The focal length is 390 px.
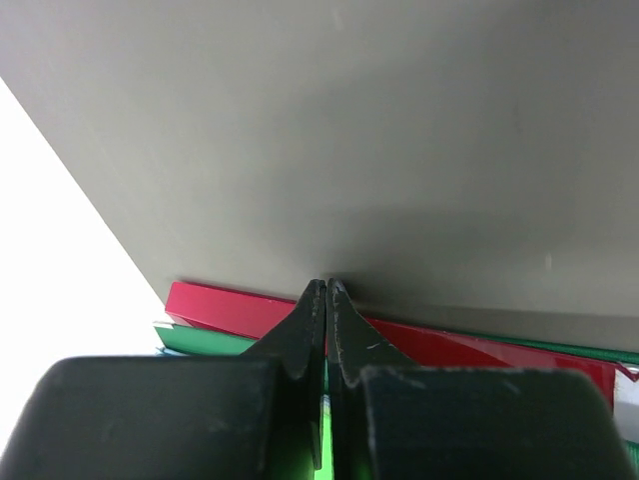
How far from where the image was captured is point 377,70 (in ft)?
0.281

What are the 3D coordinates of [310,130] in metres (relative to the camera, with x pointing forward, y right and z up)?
(0.108, -0.004, 0.030)

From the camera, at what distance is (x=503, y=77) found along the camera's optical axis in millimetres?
72

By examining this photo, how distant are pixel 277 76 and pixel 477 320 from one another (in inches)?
3.54

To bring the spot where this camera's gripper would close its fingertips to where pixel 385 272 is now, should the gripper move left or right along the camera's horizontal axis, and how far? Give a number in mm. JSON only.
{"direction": "right", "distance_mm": 19}

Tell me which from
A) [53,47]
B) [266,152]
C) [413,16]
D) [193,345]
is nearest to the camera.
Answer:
[413,16]

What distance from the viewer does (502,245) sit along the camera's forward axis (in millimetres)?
94

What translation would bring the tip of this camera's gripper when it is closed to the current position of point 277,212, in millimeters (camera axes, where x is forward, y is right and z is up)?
(-9, -18, 29)

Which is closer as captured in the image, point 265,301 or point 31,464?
point 31,464

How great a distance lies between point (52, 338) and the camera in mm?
248

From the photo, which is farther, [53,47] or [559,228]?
[53,47]

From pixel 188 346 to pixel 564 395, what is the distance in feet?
0.640

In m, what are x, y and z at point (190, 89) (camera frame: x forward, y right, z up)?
(0.128, -0.044, 0.050)

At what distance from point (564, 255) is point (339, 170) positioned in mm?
60

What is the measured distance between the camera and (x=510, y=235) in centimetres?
9.1

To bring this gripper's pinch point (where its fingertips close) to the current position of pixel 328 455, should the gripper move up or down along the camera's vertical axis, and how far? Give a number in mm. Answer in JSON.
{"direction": "down", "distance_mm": 43}

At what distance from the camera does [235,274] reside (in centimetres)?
18.9

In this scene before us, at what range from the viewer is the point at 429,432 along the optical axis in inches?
1.19

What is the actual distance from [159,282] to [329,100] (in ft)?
0.679

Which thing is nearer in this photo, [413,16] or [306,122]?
[413,16]

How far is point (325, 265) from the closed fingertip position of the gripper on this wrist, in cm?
1.2

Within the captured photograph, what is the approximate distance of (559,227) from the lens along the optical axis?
0.083m

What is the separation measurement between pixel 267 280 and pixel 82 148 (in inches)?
4.90

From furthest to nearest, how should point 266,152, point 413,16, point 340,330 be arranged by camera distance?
point 266,152, point 340,330, point 413,16

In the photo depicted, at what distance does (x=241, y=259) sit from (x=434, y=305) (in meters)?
0.092

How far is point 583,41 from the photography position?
6.2 centimetres

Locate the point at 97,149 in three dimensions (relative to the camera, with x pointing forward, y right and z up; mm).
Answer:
(194, -114, 46)
